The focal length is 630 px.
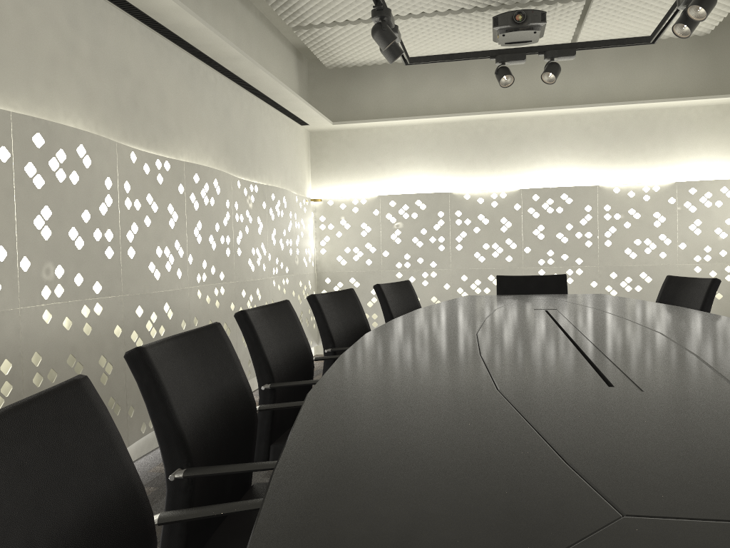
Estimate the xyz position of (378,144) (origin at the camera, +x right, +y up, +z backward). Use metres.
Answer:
(0.12, 1.15, -5.60)

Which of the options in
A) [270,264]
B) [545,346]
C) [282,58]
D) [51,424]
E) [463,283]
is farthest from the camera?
[463,283]

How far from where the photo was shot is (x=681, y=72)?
5.08 meters

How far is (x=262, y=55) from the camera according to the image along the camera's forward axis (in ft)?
15.0

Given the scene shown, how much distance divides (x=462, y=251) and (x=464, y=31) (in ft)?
5.73

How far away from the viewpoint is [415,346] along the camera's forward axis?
170cm

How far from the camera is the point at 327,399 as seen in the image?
110 centimetres

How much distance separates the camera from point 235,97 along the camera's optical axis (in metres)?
4.08

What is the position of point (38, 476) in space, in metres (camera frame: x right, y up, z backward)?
(-0.35, -0.22, -0.68)

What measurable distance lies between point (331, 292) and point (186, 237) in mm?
1009

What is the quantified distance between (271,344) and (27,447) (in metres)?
1.25

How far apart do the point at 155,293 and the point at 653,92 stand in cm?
427

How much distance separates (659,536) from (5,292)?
6.77 feet

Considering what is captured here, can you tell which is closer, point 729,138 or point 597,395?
point 597,395

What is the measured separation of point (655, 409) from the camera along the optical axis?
97cm

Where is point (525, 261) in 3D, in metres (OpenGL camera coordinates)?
(1.33, 0.10, -5.25)

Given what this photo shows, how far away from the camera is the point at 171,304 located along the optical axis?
10.1 ft

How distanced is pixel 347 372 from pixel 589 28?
415 cm

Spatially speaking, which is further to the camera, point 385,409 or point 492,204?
point 492,204

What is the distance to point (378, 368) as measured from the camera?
4.55 ft

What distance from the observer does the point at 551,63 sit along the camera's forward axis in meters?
3.70

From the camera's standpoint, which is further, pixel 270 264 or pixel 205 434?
pixel 270 264

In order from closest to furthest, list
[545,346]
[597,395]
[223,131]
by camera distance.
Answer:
[597,395] → [545,346] → [223,131]
